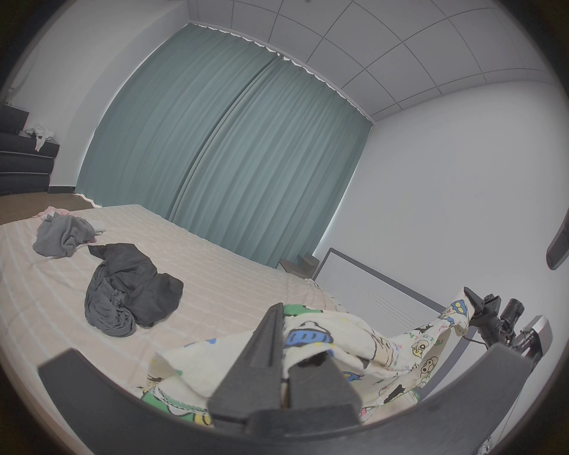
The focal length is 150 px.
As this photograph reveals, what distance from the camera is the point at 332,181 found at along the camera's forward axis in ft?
6.226

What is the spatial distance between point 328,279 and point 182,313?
4.394ft

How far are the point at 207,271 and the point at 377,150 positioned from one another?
2230 millimetres

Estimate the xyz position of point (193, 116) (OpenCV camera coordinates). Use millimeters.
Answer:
(-990, -1217, 1303)

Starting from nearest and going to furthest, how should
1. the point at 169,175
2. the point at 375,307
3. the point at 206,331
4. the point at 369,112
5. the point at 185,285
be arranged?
the point at 206,331 < the point at 185,285 < the point at 375,307 < the point at 169,175 < the point at 369,112

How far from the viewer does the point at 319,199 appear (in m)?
1.897

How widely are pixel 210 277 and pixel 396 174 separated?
178.6cm

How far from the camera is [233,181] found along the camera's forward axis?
5.167 feet

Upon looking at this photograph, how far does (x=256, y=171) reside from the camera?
162.3 centimetres

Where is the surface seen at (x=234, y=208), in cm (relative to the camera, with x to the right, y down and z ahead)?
(-53.7, -20.5, 163.3)

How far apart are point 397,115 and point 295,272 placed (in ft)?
8.144

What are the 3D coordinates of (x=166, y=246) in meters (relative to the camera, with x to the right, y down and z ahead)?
(-0.724, 0.116, 0.807)

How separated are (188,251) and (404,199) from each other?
67.79 inches

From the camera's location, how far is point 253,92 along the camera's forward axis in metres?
1.421

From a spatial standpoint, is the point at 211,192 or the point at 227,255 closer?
the point at 227,255

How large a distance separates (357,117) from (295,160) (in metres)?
1.297

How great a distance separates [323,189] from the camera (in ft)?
6.177

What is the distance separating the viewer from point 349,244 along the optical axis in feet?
4.836

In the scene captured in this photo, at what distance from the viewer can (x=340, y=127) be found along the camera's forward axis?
1.801m

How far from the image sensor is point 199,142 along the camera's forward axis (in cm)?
138.2

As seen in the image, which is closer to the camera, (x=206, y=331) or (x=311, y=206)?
(x=206, y=331)

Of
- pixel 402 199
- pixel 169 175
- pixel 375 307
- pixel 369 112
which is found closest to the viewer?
pixel 375 307
